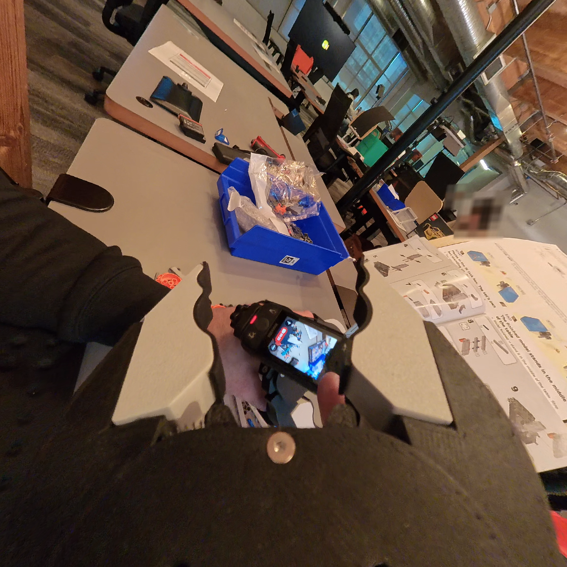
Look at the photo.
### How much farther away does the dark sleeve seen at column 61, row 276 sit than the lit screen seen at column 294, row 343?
The dark sleeve seen at column 61, row 276 sits 3.6 centimetres further back.

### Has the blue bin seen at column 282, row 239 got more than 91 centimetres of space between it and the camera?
no

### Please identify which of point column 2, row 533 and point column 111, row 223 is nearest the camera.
Point column 2, row 533 is closer.

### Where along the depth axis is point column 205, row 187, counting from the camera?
I'd estimate 56.8 centimetres.

